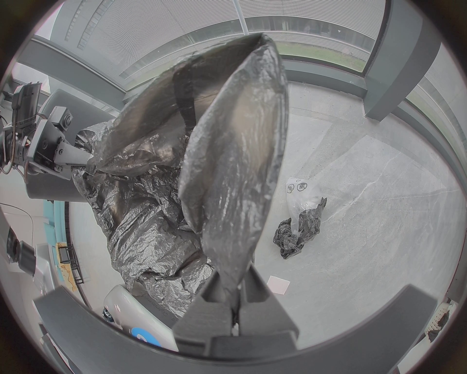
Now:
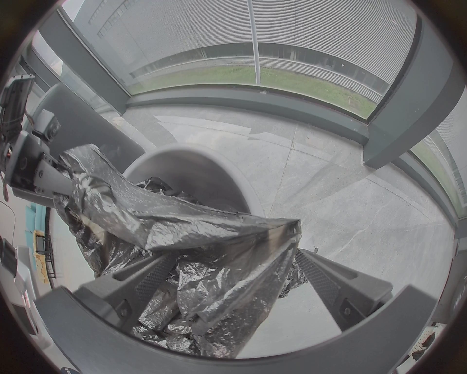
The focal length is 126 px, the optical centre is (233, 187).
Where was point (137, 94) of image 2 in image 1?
[131, 89]
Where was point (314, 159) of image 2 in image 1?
[313, 114]
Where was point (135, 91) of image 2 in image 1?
[129, 87]
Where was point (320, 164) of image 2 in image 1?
[320, 118]
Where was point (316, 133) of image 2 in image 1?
[312, 90]
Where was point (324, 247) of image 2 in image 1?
[334, 200]
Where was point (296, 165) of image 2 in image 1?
[295, 122]
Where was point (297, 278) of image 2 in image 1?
[308, 228]
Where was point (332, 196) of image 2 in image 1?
[337, 148]
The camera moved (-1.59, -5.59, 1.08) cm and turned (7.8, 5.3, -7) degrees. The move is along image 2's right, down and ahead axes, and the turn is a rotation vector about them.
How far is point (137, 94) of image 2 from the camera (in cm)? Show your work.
Same point in image 1: (131, 89)
Lens distortion: too large to triangulate
Depth ~ 63.9 cm
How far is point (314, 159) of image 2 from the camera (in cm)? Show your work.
Same point in image 1: (313, 114)
Lens distortion: too large to triangulate
Depth ~ 32.3 cm
